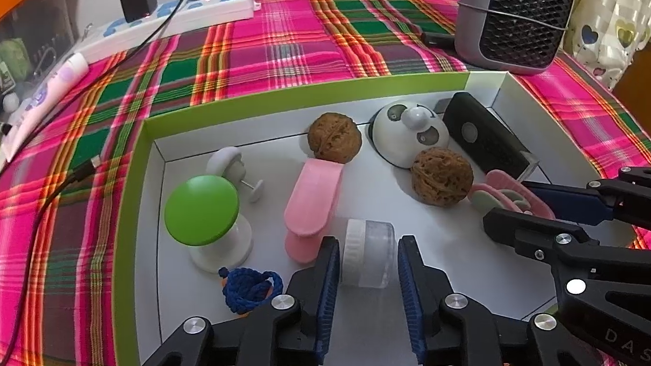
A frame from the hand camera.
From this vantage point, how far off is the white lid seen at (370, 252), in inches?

4.1 in.

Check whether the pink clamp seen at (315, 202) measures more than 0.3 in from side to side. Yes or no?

Yes.

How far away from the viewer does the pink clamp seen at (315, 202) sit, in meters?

0.118 m.

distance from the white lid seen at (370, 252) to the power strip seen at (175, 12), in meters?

0.336 m.

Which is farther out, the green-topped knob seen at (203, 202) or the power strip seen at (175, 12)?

The power strip.

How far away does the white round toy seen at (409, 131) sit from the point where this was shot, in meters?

0.158 m.

